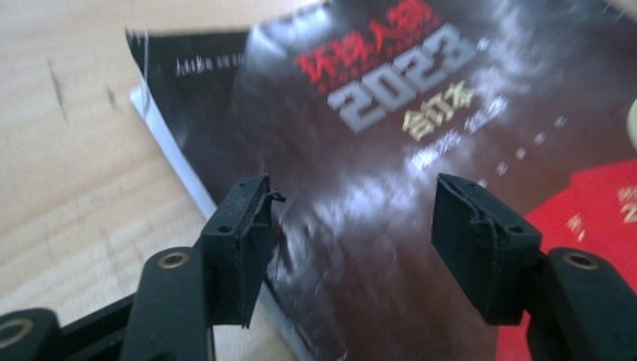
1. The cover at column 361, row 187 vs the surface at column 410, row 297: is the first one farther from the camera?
yes
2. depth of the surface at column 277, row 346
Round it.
11 cm
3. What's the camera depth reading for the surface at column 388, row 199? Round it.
12 cm
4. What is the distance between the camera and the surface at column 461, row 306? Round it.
10 cm
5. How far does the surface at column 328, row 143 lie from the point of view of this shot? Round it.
13 cm
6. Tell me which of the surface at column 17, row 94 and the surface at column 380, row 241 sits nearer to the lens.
the surface at column 380, row 241
